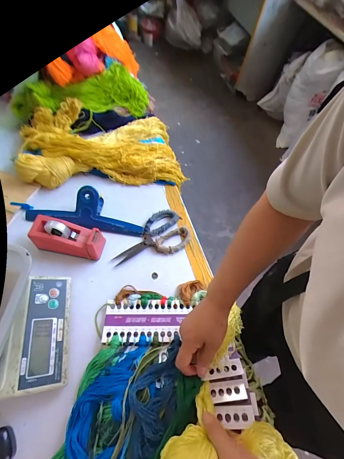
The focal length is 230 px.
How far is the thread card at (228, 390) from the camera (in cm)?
40.3
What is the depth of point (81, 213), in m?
0.564
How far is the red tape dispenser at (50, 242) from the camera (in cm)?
54.7
